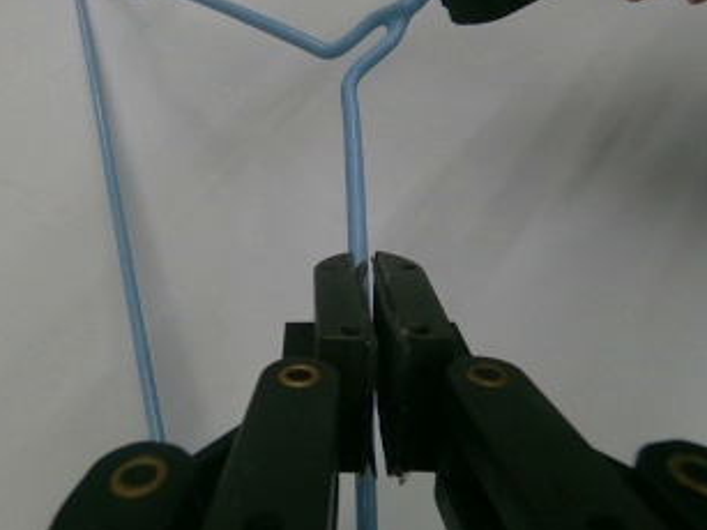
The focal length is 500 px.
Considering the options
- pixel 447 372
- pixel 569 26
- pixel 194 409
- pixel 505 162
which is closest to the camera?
pixel 447 372

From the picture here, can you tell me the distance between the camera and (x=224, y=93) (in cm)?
22.4

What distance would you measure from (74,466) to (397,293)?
0.128 meters

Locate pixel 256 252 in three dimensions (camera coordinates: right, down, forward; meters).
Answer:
(-0.037, -0.005, 0.187)

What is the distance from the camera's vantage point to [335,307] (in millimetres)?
84

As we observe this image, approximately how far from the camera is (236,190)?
20.0cm

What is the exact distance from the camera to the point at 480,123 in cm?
22.2

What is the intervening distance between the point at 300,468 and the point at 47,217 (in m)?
0.184

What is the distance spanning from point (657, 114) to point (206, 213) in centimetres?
19.9

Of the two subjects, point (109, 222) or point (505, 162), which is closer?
point (109, 222)

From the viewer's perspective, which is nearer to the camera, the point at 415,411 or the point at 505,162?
the point at 415,411

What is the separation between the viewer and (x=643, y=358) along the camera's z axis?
17.6 centimetres

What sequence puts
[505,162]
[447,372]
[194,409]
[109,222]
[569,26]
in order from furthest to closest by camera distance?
[569,26]
[505,162]
[109,222]
[194,409]
[447,372]

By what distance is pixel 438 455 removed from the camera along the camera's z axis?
7.6 centimetres

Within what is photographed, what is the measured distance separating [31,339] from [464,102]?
0.199m

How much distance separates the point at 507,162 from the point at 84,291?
6.88 inches

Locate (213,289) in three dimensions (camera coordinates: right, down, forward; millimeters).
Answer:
(-52, 9, 179)

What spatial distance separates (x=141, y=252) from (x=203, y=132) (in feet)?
0.203

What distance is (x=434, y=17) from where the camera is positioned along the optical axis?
0.253 meters

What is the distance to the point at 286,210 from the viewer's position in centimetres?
19.7

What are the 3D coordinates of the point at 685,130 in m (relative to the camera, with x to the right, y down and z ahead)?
(0.141, -0.058, 0.225)

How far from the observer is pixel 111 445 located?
6.01 inches
